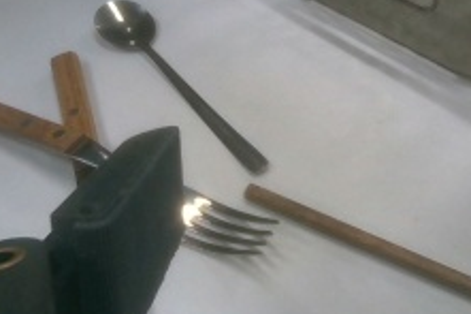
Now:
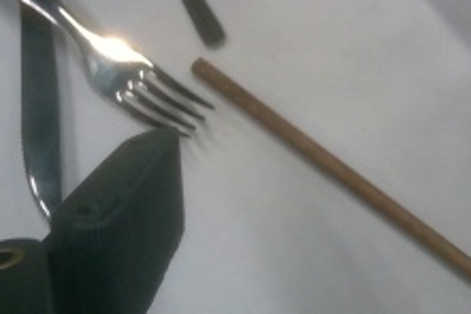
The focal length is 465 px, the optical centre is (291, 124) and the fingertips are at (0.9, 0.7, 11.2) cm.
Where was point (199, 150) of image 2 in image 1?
[268, 267]
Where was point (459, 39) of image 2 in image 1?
out of view
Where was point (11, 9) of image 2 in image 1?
[65, 174]
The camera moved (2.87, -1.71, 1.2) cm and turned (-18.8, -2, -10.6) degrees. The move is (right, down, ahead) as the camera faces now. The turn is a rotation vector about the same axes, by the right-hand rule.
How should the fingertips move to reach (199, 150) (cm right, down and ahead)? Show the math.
In image 1: (268, 267)
Lens distortion: small
Without the rotation = (268, 267) rotated by (18.8, 2, 10.6) degrees = (274, 106)
Shift in x = 274 - 199 = 75 px
Pixels from centre = 274 - 291 = -17 px
Depth = (focal length * move right - pixels from centre * move ahead) / shift = (465 * 2.87 - (-17) * 1.2) / 75 = (1334.55 - (-20.4)) / 75 = 1354.95 / 75 = 18.1 cm
Right of the camera = (x - centre x) * depth / focal length = (199 - 291) * 18.1 / 465 = -3.6 cm
Down from the camera = (y - centre y) * depth / focal length = (150 - 124) * 18.1 / 465 = 1.0 cm
Offset = (right, down, depth) - fingertips = (-3.6, 1.0, 18.1) - (0.9, 0.7, 11.2) = (-4.5, 0.3, 6.9) cm
Between the fingers? no
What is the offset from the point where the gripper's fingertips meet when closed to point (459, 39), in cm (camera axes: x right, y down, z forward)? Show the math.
In image 1: out of view, so can't triangulate
Depth ~ 20.4 cm
Right of the camera = (x - centre x) * depth / focal length = (459 - 291) * 20.4 / 465 = 7.4 cm
Down from the camera = (y - centre y) * depth / focal length = (39 - 124) * 20.4 / 465 = -3.7 cm
Offset = (right, down, depth) - fingertips = (7.4, -3.7, 20.4) - (0.9, 0.7, 11.2) = (6.5, -4.4, 9.2) cm
Between the fingers? no
